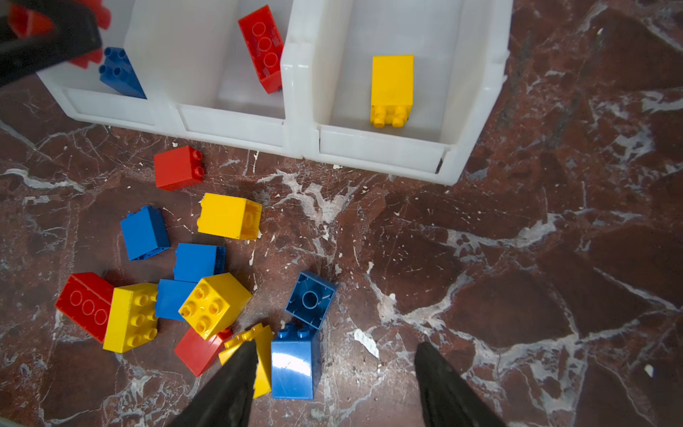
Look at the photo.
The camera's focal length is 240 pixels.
Operator: For my lab report, what is the width of the yellow square plastic brick near column 392, row 68?
A) 1.5 centimeters B) 3.2 centimeters
Robot: B
Operator: The blue brick near column 146, row 237 and the yellow square plastic brick near column 392, row 68: which of them is farther from the lens?
A) the yellow square plastic brick B) the blue brick
Robot: B
